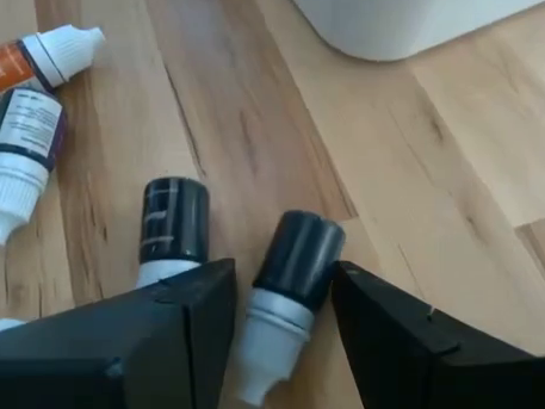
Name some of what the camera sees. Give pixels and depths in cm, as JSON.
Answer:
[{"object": "white cap", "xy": [273, 336], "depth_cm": 9.3}]

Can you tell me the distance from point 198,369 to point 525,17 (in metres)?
0.183

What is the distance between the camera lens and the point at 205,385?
2.64 inches

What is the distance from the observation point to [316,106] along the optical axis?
139 millimetres

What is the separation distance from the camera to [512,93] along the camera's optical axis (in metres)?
0.145

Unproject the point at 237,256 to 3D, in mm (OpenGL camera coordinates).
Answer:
(-10, -16, -115)

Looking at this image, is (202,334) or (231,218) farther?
(231,218)

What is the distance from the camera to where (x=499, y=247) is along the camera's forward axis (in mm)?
120

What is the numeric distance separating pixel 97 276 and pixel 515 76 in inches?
6.37

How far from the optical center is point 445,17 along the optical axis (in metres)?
0.143

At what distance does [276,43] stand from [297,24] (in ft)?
0.044

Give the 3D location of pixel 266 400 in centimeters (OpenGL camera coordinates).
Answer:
(-0.2, -5.1, -10.0)

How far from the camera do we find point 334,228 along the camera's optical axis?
10.5cm

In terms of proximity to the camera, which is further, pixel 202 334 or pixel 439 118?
pixel 439 118

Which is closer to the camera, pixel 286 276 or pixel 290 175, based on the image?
pixel 286 276

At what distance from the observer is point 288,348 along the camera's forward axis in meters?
0.093

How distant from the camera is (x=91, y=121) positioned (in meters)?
0.132

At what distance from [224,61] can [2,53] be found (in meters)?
0.074
